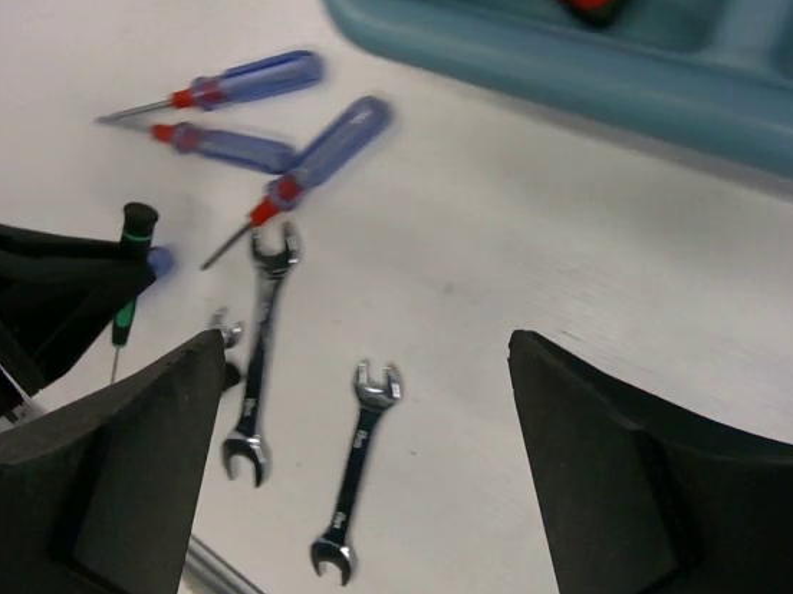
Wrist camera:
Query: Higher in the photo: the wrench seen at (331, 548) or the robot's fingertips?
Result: the robot's fingertips
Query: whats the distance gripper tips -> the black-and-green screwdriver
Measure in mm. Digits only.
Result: 201
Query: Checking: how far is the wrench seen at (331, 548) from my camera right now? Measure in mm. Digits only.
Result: 353
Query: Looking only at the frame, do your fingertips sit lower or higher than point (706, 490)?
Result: higher
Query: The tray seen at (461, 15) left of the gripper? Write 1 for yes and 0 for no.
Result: 0
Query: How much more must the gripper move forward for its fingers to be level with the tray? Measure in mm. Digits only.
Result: 91
